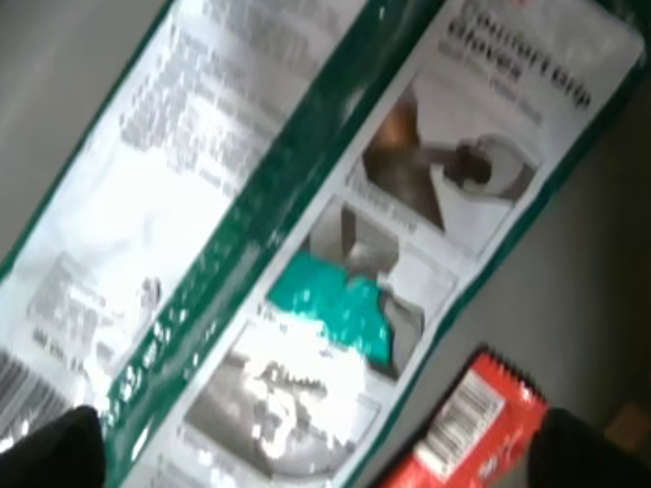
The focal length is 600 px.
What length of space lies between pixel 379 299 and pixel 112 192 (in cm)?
9.1

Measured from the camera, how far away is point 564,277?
0.199 meters

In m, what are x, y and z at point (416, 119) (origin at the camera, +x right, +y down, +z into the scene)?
(0.028, -0.038, 0.184)

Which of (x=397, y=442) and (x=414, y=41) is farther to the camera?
(x=397, y=442)

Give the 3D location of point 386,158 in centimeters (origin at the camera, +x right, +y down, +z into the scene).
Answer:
(1.9, -2.6, 18.5)

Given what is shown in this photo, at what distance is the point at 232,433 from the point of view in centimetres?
19.4

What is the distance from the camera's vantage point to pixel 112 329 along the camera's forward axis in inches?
7.53

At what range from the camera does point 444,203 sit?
0.613 ft

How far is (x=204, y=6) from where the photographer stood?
182 millimetres

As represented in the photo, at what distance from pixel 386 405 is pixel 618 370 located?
0.078m

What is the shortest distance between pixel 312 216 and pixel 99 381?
87mm

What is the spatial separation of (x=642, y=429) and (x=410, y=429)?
70 millimetres

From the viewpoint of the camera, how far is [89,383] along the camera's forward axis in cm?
19.3

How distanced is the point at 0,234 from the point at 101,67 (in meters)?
0.064

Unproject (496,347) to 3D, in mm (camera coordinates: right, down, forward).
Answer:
(56, 34, 202)

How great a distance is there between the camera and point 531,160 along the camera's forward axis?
0.190 m

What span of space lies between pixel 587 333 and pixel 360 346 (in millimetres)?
76

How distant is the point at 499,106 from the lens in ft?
0.608

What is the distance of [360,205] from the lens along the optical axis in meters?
0.186
